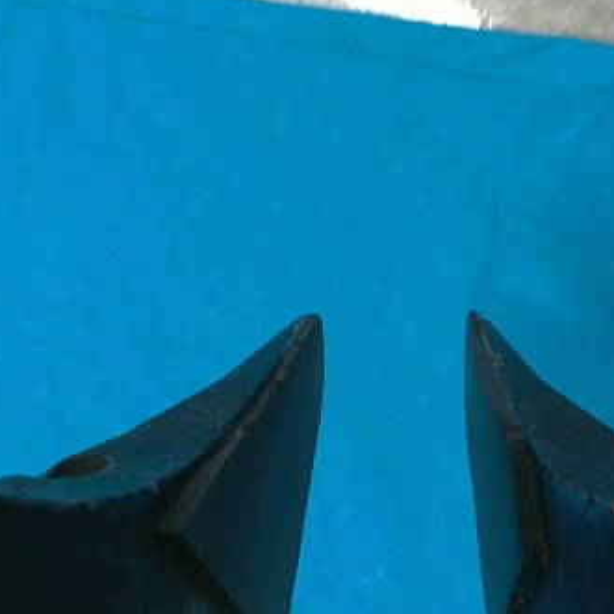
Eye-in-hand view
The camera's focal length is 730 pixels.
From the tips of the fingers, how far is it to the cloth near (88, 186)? 140 millimeters
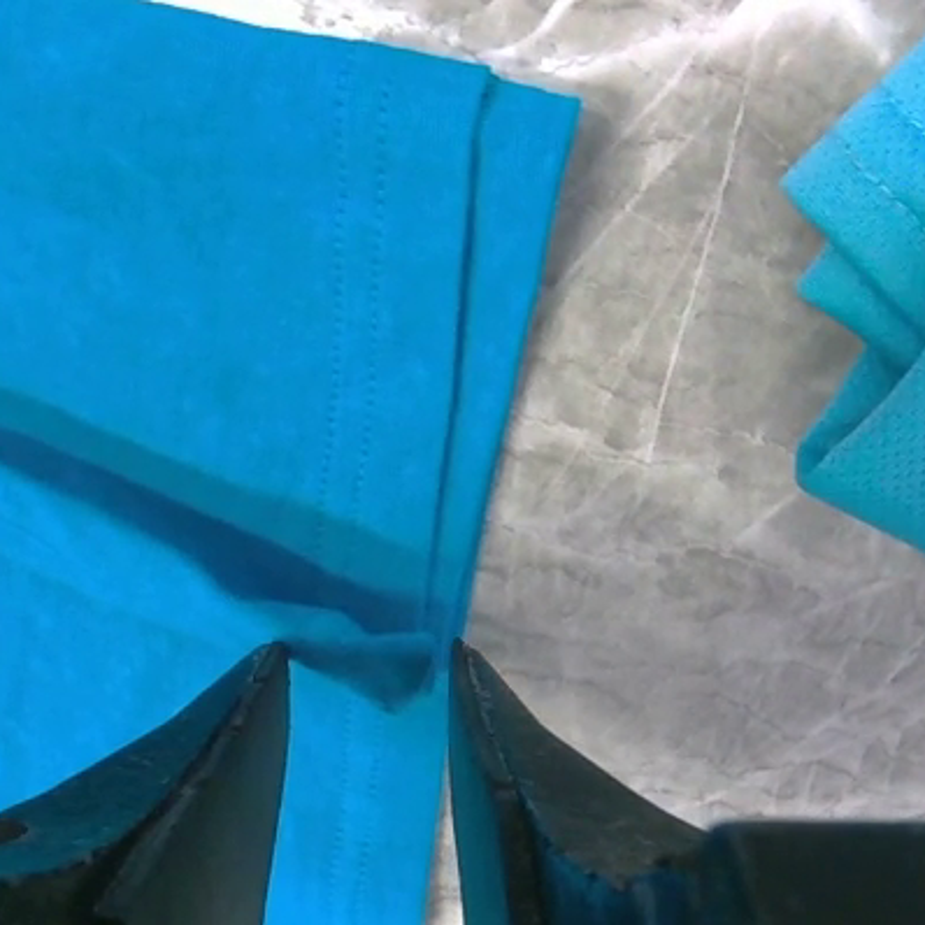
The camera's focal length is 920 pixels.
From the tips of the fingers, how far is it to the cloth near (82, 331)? 80 millimeters
